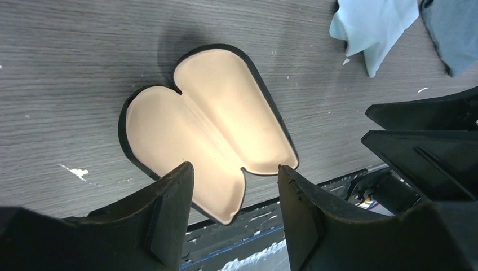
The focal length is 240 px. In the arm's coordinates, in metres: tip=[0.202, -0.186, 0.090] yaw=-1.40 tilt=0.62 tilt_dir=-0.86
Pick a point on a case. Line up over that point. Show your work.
Case: at (208, 123)
Where the gripper would land: (195, 124)
Offset right in the image ~ 0.010 m
Offset up in the image ~ -0.002 m
Image right, in the arm's axes = (cos(yaw), sin(yaw)) = (cos(-1.40), sin(-1.40)) = (0.170, -0.985)
Image up, in the arm's axes = (-sin(yaw), cos(yaw)) = (0.985, 0.170)
Move = offset right * image right + offset up * image up = 0.010 * (0.170, -0.985) + (-0.002) * (0.985, 0.170) = (0.000, -0.010) m
Goal = tip + move = (0.202, -0.186) + (0.000, -0.010) = (0.202, -0.196) m
Distance to move = sqrt(0.000**2 + (-0.010)**2) = 0.010 m
Already lined up (within 0.02 m)? 0.010 < 0.02, so yes
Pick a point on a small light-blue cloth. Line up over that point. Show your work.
Small light-blue cloth: at (371, 22)
Where the gripper would land: (195, 124)
Offset right in the image ~ 0.189 m
Offset up in the image ~ 0.062 m
Image right, in the arm's axes = (cos(yaw), sin(yaw)) = (cos(-1.40), sin(-1.40)) = (0.170, -0.985)
Image up, in the arm's axes = (-sin(yaw), cos(yaw)) = (0.985, 0.170)
Move = offset right * image right + offset up * image up = 0.189 * (0.170, -0.985) + 0.062 * (0.985, 0.170) = (0.093, -0.176) m
Goal = tip + move = (0.202, -0.186) + (0.093, -0.176) = (0.295, -0.362) m
Distance to move = sqrt(0.093**2 + (-0.176)**2) = 0.199 m
Already lined up (within 0.02 m)? 0.199 >= 0.02, so no
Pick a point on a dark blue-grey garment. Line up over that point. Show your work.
Dark blue-grey garment: at (450, 15)
Where the gripper would land: (195, 124)
Offset right in the image ~ 0.365 m
Offset up in the image ~ 0.058 m
Image right, in the arm's axes = (cos(yaw), sin(yaw)) = (cos(-1.40), sin(-1.40)) = (0.170, -0.985)
Image up, in the arm's axes = (-sin(yaw), cos(yaw)) = (0.985, 0.170)
Move = offset right * image right + offset up * image up = 0.365 * (0.170, -0.985) + 0.058 * (0.985, 0.170) = (0.119, -0.350) m
Goal = tip + move = (0.202, -0.186) + (0.119, -0.350) = (0.321, -0.536) m
Distance to move = sqrt(0.119**2 + (-0.350)**2) = 0.370 m
Already lined up (within 0.02 m)? 0.370 >= 0.02, so no
